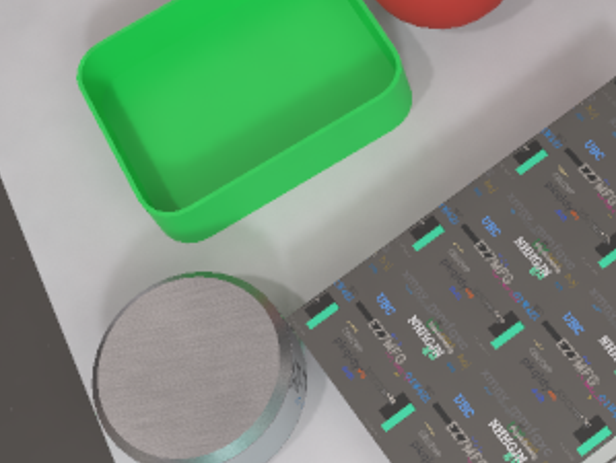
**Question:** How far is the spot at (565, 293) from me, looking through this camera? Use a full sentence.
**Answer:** The picture puts the spot at (565, 293) at a depth of 55.0 cm.

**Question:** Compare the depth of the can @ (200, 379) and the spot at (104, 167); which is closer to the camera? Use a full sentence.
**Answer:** Looking at the can @ (200, 379) and the spot at (104, 167), what sits nearer the lens is the can @ (200, 379).

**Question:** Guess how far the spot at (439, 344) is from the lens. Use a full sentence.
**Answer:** From the viewpoint of this photo, the spot at (439, 344) is 55.4 cm away.

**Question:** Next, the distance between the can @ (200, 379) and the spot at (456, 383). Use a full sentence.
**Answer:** A straight line from the can @ (200, 379) to the spot at (456, 383) would be 10.4 cm long.

